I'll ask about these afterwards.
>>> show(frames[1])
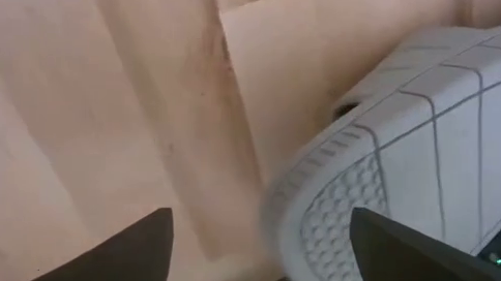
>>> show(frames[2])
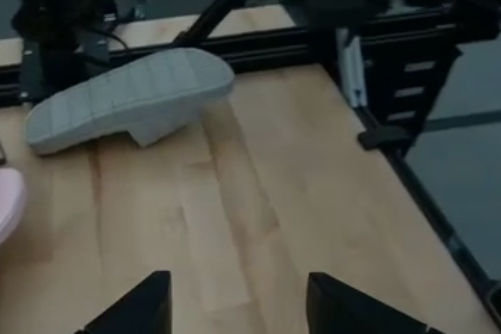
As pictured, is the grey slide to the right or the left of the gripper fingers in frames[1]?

Right

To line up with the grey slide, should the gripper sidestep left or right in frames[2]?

Left

